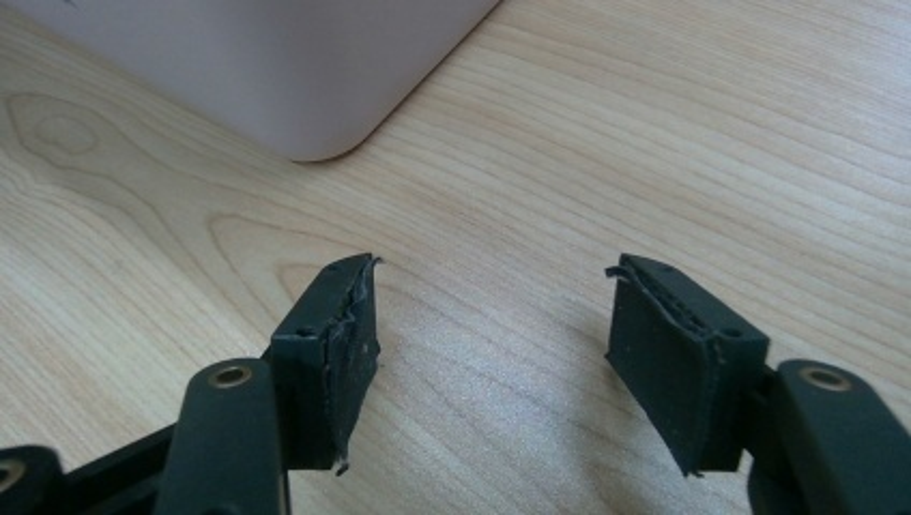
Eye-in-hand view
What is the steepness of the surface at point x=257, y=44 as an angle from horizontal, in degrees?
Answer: 83 deg
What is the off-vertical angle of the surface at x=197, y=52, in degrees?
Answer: 2 deg
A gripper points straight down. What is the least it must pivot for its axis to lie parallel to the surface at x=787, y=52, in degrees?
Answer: 90 deg
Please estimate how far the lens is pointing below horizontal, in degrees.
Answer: 61 deg
